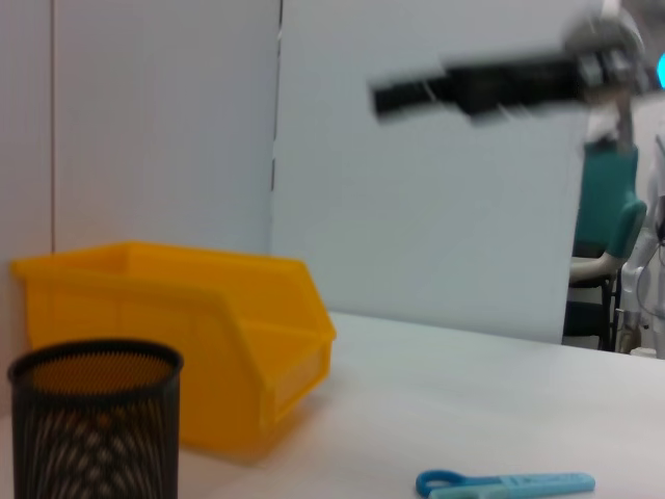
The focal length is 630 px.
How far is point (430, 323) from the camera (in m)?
0.842
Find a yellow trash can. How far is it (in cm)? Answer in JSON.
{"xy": [209, 344], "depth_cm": 43.1}
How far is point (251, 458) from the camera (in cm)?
44.7
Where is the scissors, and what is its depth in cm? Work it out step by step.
Pixel: (510, 482)
Edge pixels: (416, 484), (594, 484)
Apparent span = 594 - 416 = 178 px
Physical span ~ 12.2 cm
Distance from the camera = focal length * physical span / apparent span = 630 * 12.2 / 178 = 43.2 cm
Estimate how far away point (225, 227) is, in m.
0.785
